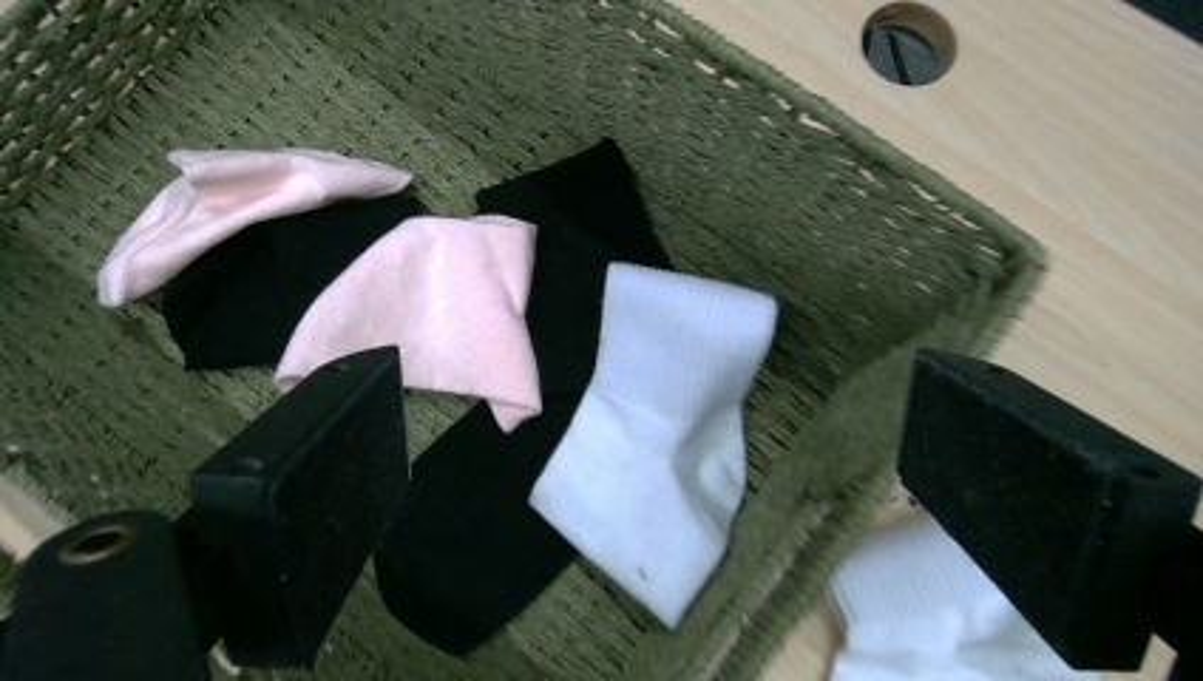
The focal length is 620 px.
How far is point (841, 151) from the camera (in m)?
0.191
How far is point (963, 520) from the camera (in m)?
0.082
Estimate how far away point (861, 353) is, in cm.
27.5
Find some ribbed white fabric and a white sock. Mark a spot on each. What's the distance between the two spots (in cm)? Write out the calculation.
Ribbed white fabric: at (934, 622), depth ~ 26.6 cm
White sock: at (636, 492), depth ~ 24.9 cm
Difference in the image plane ~ 14.4 cm
Depth difference = 26.6 - 24.9 = 1.7 cm
Total distance = sqrt(difference in the image plane**2 + depth difference**2) = sqrt(14.4**2 + 1.7**2) = 14.5 cm
